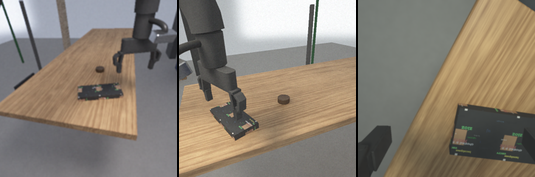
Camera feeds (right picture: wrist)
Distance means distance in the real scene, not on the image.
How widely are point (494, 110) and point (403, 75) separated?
3.001 ft

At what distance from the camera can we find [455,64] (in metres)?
0.250

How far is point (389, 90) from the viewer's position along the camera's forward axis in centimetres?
112.0

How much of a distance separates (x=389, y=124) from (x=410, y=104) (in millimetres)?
230

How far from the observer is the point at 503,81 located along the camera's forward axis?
0.262 metres

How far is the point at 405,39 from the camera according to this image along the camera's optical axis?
102.4 centimetres

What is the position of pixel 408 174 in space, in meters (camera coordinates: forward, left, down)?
(0.310, 0.073, 0.166)

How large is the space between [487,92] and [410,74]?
890 millimetres

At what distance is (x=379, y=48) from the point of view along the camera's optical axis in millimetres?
1034

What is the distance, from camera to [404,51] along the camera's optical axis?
104.6cm

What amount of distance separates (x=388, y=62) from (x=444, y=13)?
47.5cm

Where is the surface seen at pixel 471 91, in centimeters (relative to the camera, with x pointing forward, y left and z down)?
(26.5, -4.1, 0.5)

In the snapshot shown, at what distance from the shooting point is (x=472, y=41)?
241 millimetres

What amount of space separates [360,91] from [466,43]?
1.079 m

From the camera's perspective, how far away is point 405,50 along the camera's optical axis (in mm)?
1044

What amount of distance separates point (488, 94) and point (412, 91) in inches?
36.05

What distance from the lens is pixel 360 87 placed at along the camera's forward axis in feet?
3.628

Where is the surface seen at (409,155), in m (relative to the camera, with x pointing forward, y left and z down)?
(0.297, 0.069, 0.124)
